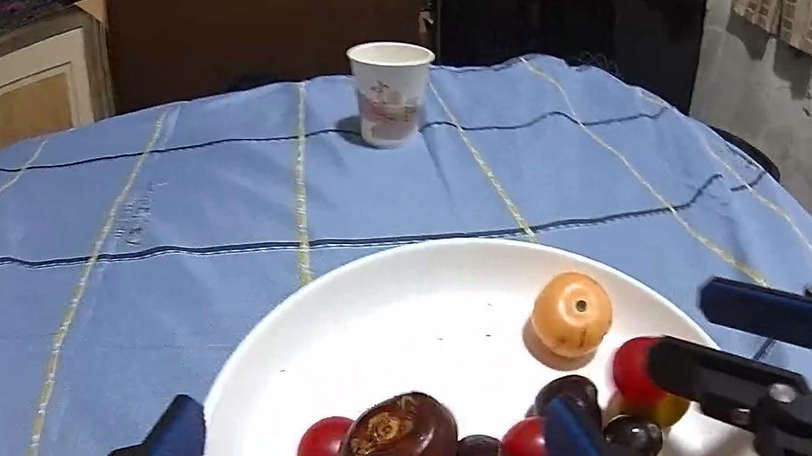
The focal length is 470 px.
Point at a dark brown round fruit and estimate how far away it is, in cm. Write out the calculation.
Position in the image: (399, 447)
Edges: (341, 445), (455, 445)
Apparent size = 455 − 341 = 114 px
Actual size ≈ 3.8 cm
Depth = focal length × actual size ÷ apparent size = 470 × 3.8 ÷ 114 = 15.7 cm
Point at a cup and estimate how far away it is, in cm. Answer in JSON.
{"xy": [390, 70], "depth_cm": 35.8}
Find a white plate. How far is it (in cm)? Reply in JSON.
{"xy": [433, 315], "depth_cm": 24.6}
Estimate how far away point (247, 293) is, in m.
0.277
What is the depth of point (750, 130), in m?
1.169
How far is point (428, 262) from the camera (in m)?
0.250
